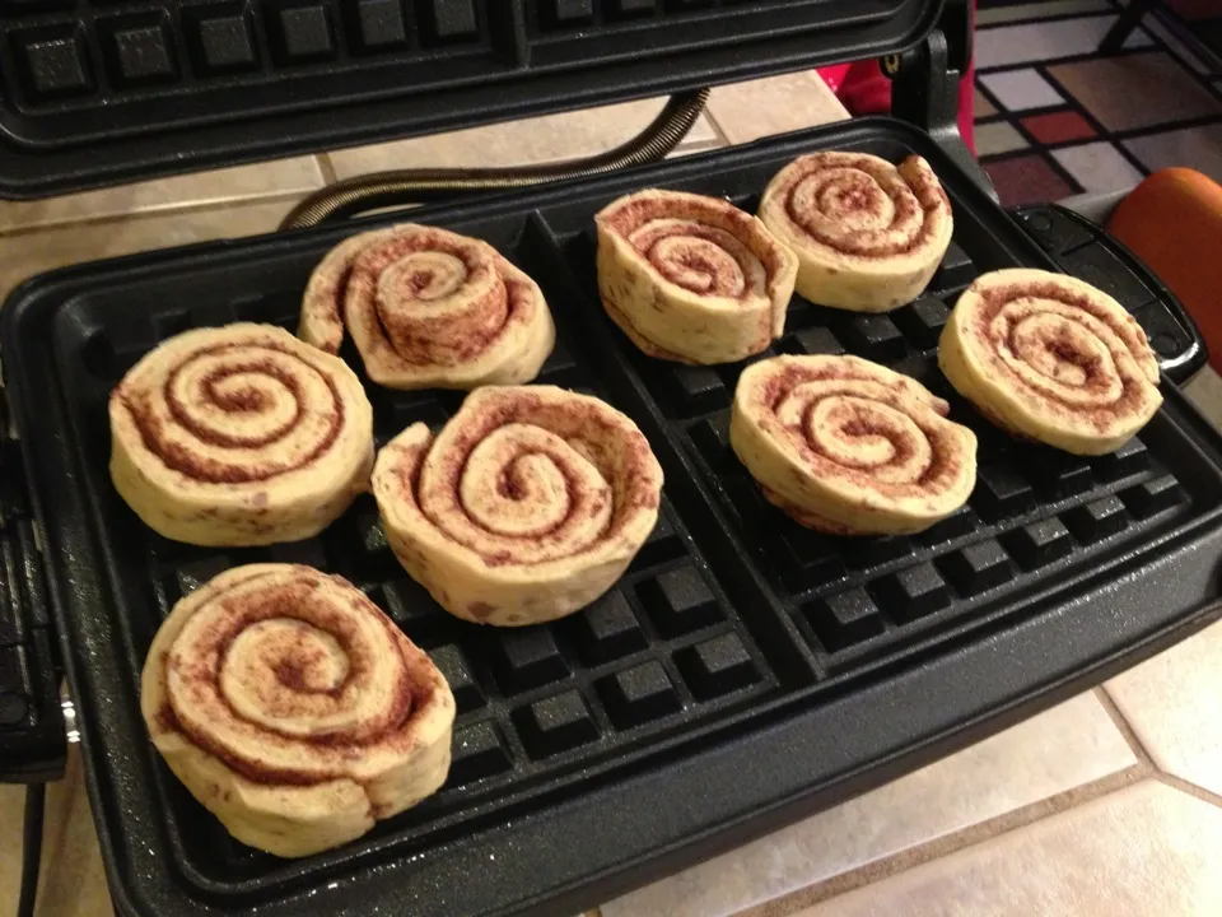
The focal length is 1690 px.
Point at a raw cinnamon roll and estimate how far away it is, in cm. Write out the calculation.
Pixel: (295, 707)
Endpoints: (158, 631), (435, 789)
Size in pixels = √((435 − 158)² + (789 − 631)²) = 319 px
True size ≈ 7.4 cm
Depth = focal length × true size ÷ size in pixels = 1690 × 7.4 ÷ 319 = 39.2 cm
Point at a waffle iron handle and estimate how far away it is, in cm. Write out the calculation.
Pixel: (1120, 283)
Endpoints: (1024, 206), (1204, 362)
Size in pixels = √((1204 − 1024)² + (362 − 206)²) = 238 px
True size ≈ 7.3 cm
Depth = focal length × true size ÷ size in pixels = 1690 × 7.3 ÷ 238 = 51.8 cm
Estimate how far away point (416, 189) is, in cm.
53.7
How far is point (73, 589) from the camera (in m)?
0.406
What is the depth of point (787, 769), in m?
0.407
